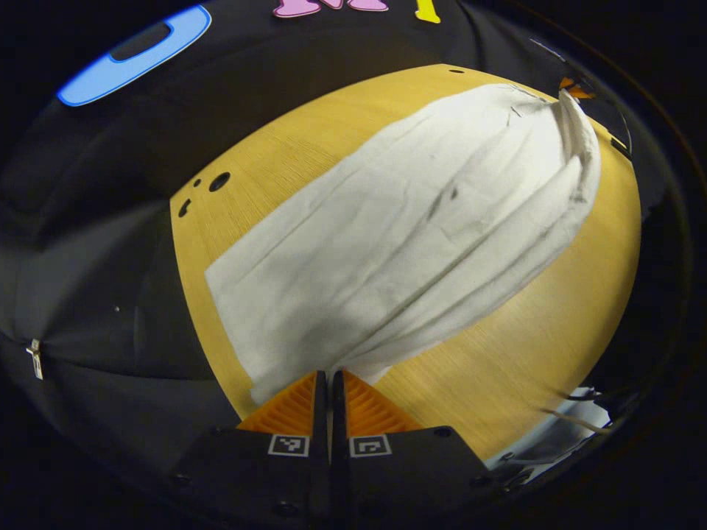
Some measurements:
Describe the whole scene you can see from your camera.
A long, wrinkled white garment or cloth is stretched diagonally across a light wooden tabletop, with its near edge at my orange-tipped gripper. Another gripper-like device with an orange part is at the far end of the fabric. The surroundings are dark, with black material to the left and some colourful letter-like shapes along the top.
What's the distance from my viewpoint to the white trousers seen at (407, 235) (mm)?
230 millimeters
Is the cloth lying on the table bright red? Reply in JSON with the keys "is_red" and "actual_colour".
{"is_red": false, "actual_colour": "white"}
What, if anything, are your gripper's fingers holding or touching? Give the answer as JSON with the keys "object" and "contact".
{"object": "white fabric", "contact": "the fingertips are closed together at the near edge of the fabric and appear to be pinching it"}
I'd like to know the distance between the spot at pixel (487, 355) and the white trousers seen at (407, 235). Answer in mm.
150 millimeters
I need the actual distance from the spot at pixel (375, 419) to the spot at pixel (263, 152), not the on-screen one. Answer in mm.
508 millimeters
